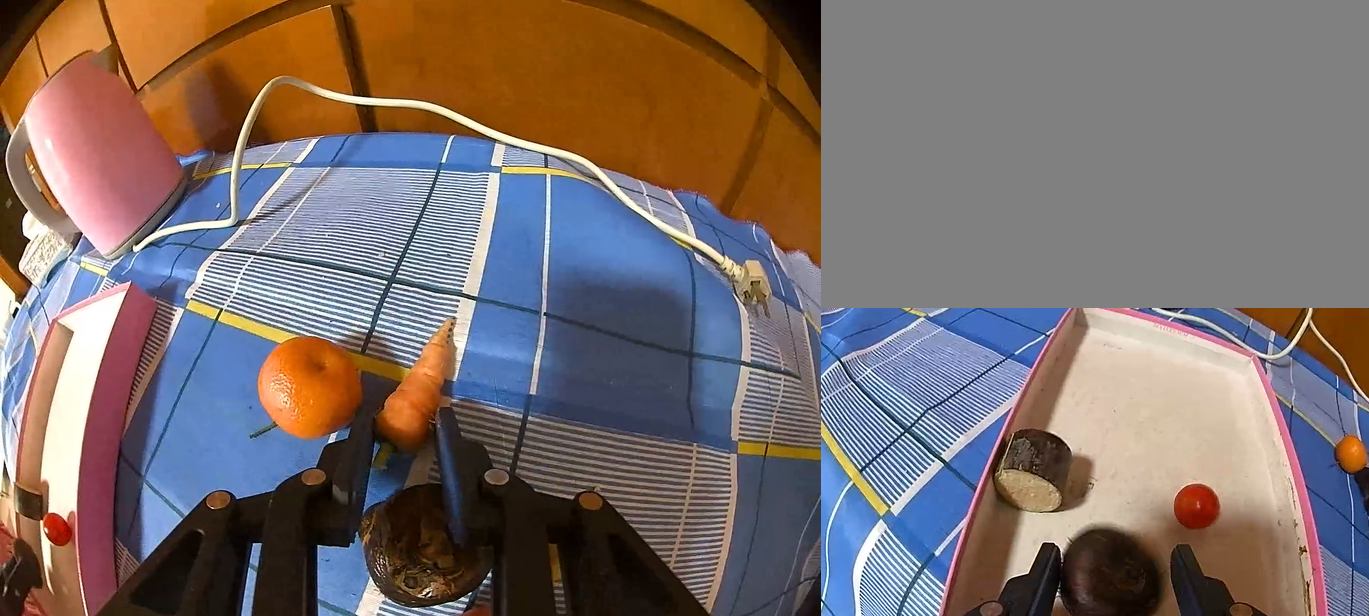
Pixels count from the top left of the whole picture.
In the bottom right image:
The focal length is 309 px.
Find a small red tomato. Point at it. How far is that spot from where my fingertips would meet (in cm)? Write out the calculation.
Where the fingertips would meet: pixel (1113, 549), depth ≈ 13.1 cm
Small red tomato: pixel (1197, 505), depth ≈ 16.0 cm
Ahead = object depth - fingertip depth = 16.0 - 13.1 = 2.9 cm
Right of the fingertips ≈ 4.4 cm
Down from the fingertips ≈ -1.6 cm
Total distance = √(ahead² + right² + down²) = √(2.9² + 4.4² + (-1.6)²) = 5.5 cm
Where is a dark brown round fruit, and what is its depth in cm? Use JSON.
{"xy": [1110, 579], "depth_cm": 10.4}
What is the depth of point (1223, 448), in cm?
22.4
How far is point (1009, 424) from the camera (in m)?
0.15
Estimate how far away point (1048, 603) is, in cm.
9.1
